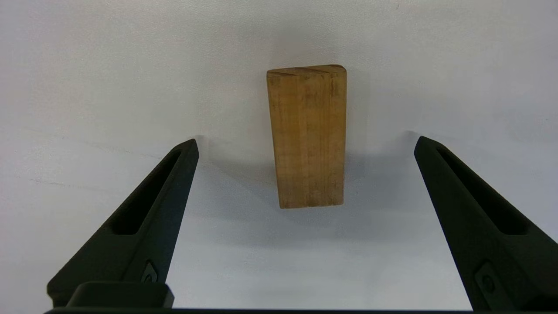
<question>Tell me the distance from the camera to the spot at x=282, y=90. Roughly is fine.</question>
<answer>around 0.13 m</answer>
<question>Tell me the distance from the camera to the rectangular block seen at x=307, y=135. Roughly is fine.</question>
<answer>around 0.14 m</answer>
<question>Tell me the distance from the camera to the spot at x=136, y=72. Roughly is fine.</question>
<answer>around 0.15 m</answer>
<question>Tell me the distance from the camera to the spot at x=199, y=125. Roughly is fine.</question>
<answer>around 0.16 m</answer>
